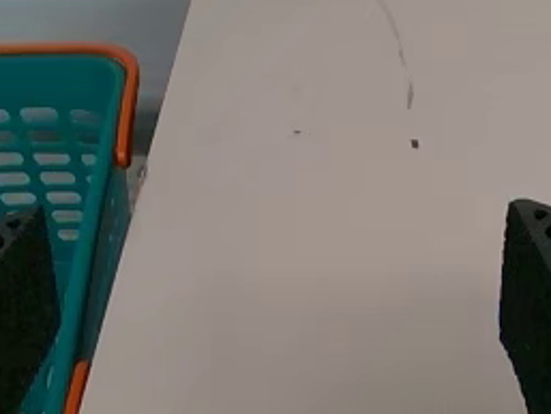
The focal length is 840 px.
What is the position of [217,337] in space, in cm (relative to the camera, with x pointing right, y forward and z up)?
(-2.3, 33.8, -5.3)

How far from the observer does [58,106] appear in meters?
0.557

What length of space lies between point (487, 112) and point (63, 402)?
0.242 meters

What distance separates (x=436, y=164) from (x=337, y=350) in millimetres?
113

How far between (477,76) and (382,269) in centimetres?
13.8

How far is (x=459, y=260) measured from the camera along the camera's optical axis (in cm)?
35.7

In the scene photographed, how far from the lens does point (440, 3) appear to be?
480 mm

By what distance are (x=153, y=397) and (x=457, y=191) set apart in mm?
164

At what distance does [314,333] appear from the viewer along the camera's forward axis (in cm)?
33.7

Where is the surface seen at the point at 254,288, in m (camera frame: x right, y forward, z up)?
(-0.008, 0.353, -0.034)

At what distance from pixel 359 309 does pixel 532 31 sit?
21.1 centimetres

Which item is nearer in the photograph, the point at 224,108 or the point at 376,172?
the point at 376,172

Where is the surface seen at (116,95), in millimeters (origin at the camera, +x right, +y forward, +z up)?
(-88, 479, 63)

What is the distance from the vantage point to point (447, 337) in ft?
1.086

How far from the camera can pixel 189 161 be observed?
0.405 meters

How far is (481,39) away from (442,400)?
0.224 meters

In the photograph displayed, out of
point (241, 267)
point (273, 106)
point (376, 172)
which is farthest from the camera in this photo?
point (273, 106)

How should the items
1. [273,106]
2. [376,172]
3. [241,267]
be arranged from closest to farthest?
[241,267] < [376,172] < [273,106]

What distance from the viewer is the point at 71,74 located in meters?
0.534

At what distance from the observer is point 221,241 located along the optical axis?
1.217ft

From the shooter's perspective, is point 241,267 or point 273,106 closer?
point 241,267

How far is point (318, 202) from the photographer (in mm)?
383
